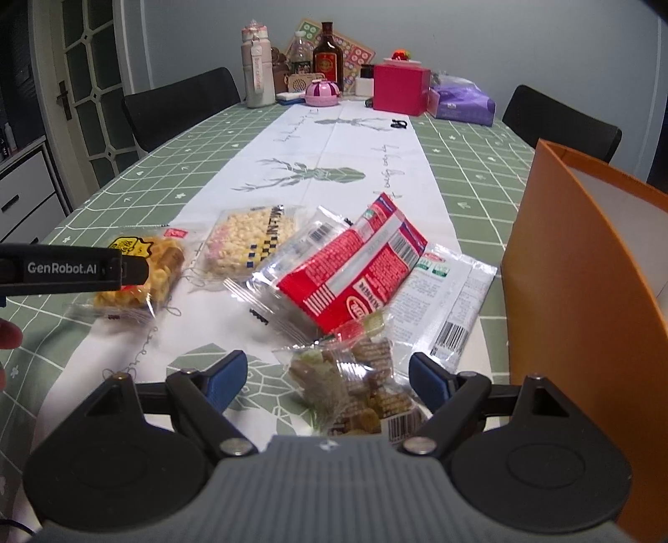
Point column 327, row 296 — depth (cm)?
18.5 cm
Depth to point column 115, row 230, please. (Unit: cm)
30.8 cm
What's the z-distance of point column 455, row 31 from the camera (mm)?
689 mm
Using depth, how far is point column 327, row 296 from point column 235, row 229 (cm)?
11.8 cm
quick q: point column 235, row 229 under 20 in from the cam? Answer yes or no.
yes
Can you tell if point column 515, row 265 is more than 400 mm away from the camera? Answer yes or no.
no
